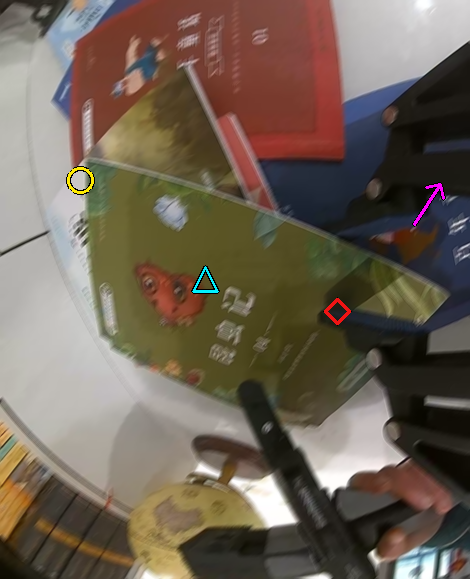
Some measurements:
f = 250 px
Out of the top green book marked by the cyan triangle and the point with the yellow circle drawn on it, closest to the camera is the top green book marked by the cyan triangle.
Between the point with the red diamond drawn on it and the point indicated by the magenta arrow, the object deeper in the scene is the point with the red diamond drawn on it.
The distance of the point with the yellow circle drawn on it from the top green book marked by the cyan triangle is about 5.8 inches.
